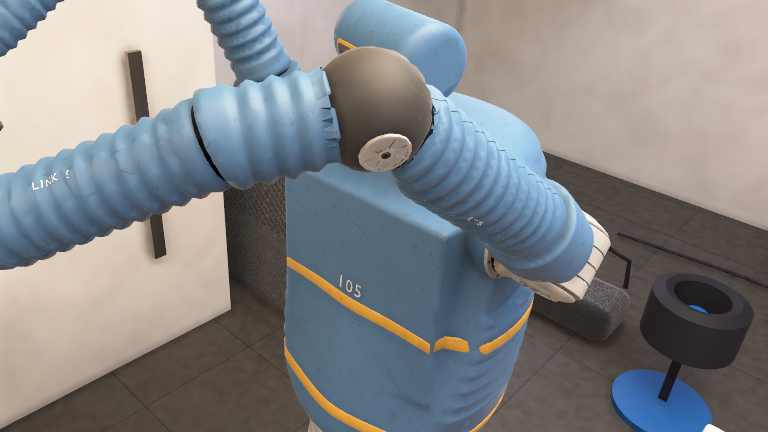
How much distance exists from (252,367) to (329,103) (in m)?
2.236

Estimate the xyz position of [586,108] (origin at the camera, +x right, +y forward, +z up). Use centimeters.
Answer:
(143.5, 442.6, 76.2)

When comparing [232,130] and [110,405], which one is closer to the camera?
[232,130]

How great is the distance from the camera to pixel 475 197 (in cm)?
62.9

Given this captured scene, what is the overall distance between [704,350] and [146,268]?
6.782 ft

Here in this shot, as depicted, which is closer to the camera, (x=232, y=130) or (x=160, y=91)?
(x=232, y=130)

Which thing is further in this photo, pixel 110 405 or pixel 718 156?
pixel 718 156

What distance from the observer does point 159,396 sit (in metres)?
2.398

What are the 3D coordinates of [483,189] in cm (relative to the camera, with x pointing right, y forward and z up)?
(10.0, 62.6, 2.7)

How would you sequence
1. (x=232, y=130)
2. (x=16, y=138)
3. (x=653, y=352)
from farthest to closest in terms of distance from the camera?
(x=653, y=352), (x=16, y=138), (x=232, y=130)

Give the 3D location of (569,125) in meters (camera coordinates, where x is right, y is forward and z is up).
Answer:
(1.353, 4.556, 0.660)

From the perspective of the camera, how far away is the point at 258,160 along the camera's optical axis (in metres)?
0.508

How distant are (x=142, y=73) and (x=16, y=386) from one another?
118.9 centimetres

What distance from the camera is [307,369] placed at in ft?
3.947

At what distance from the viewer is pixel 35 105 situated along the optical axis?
1.894 metres

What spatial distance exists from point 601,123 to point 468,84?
1137mm

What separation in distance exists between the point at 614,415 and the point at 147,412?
1800 mm

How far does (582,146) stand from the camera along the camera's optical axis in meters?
4.543

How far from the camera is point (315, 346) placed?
3.846 feet

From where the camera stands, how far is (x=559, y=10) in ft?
14.174

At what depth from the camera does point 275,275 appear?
281.1cm

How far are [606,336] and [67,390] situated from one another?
2246 mm

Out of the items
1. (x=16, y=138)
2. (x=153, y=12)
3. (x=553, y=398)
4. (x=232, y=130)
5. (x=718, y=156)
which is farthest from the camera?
(x=718, y=156)
